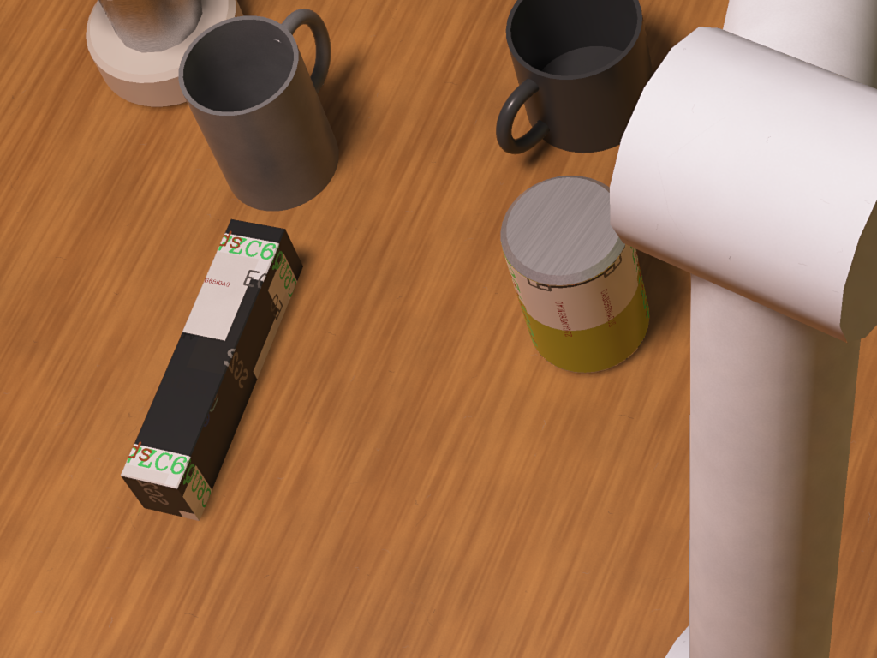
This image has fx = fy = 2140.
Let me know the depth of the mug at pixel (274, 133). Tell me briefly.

1.33 metres from the camera.

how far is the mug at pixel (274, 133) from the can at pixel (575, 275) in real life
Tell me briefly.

Around 0.24 metres, point to point.

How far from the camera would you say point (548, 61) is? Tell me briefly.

The depth is 1.41 metres.

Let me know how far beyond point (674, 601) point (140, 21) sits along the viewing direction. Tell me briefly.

Around 0.21 metres, I think.

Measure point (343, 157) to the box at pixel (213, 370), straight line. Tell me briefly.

About 0.20 metres.

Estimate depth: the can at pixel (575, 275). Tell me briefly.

I'd estimate 1.20 metres.

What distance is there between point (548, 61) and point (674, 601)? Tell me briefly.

Just about 0.39 metres.

